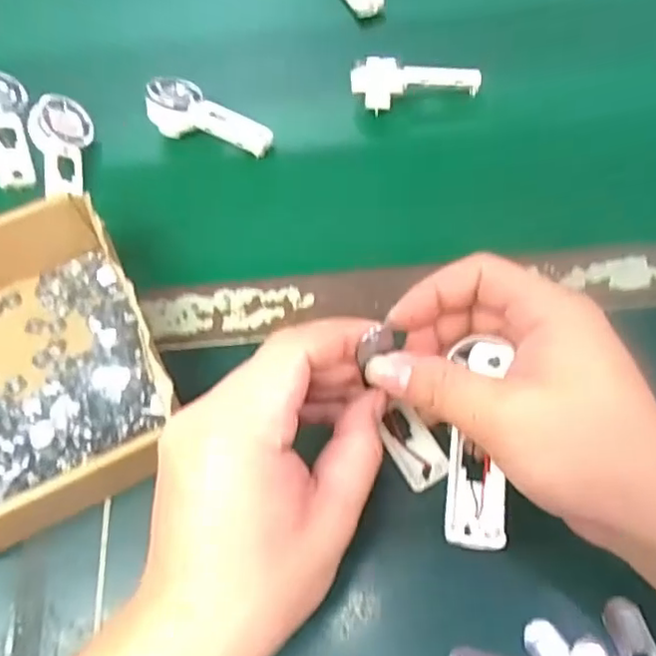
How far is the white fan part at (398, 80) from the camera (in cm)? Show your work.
Edges: (350, 85), (480, 85)
Actual size ≈ 9.4 cm
Size in the image = 480 - 350 = 130 px
Focal length ≈ 620 px
Depth = focal length · actual size / size in the image = 620 · 9.4 / 130 = 44.8 cm
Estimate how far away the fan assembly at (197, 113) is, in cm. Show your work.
Edges: (145, 102), (272, 132)
Actual size ≈ 9.5 cm
Size in the image = √((272 - 145)² + (132 - 102)²) = 130 px
Depth = focal length · actual size / size in the image = 620 · 9.5 / 130 = 45.3 cm
